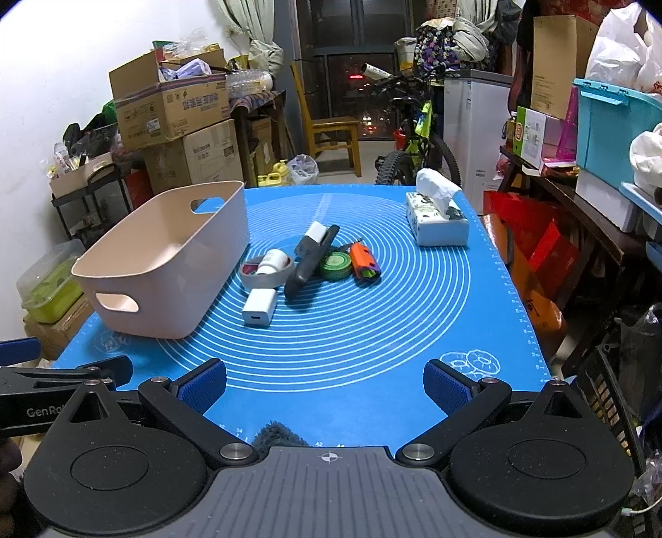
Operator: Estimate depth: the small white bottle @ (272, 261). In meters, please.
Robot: Approx. 0.442 m
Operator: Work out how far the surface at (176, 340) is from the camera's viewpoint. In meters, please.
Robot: Approx. 0.373 m
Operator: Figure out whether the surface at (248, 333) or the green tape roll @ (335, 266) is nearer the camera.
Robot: The surface at (248, 333)
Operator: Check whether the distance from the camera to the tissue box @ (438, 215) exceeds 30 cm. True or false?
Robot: True
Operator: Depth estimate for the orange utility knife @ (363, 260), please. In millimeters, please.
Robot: Approx. 432 mm
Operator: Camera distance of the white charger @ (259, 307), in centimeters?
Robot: Approx. 38.1 cm
